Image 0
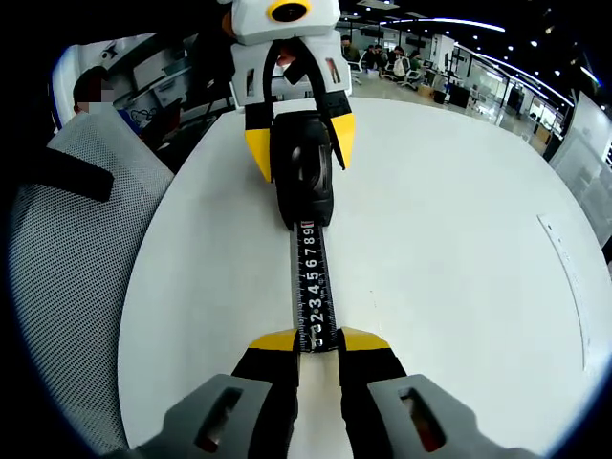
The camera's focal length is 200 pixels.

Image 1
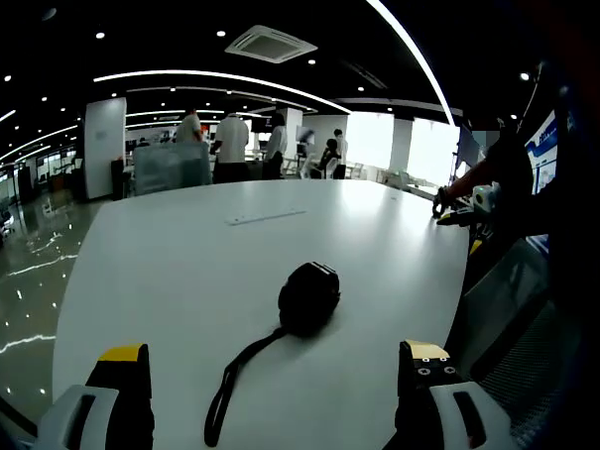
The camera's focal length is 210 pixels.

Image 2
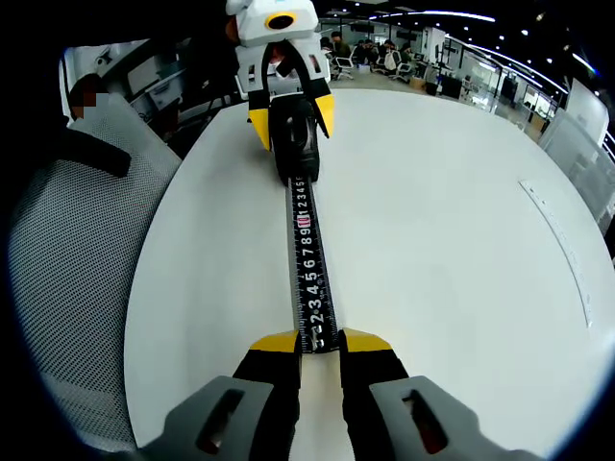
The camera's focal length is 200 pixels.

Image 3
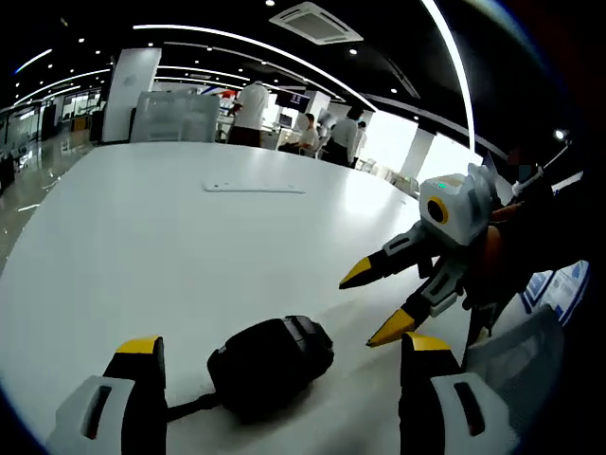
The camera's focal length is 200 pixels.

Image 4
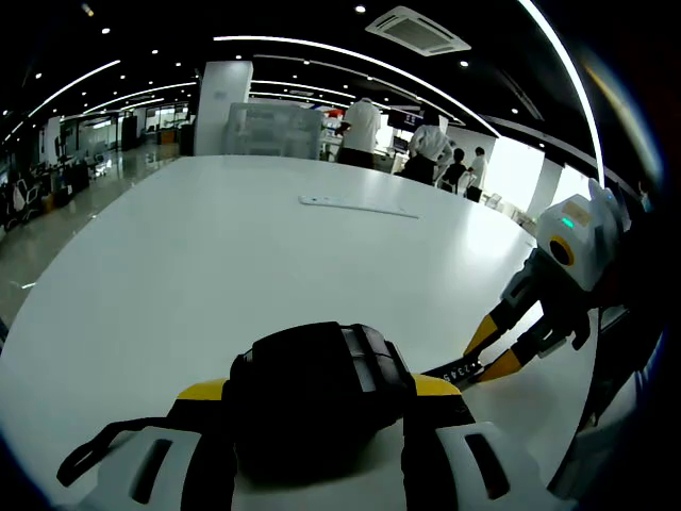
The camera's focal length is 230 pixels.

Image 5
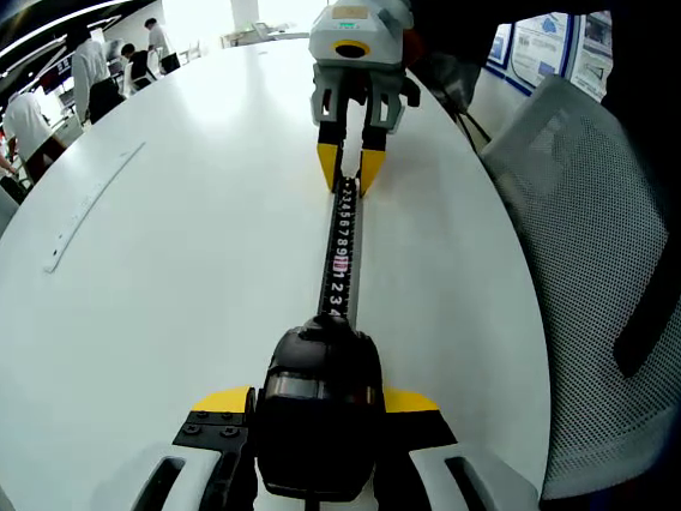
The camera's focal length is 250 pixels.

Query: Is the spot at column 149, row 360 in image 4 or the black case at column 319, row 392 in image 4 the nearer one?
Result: The black case at column 319, row 392 in image 4.
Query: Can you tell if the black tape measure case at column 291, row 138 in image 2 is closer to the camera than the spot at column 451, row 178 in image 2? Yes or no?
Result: Yes.
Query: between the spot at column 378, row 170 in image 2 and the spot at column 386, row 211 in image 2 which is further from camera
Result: The spot at column 378, row 170 in image 2.
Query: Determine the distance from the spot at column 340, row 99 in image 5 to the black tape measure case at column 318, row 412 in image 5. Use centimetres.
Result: 25.1 centimetres.
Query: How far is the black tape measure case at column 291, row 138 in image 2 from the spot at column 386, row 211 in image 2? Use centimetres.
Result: 11.3 centimetres.
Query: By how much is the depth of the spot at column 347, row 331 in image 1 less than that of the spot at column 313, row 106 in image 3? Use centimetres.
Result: 542.4 centimetres.
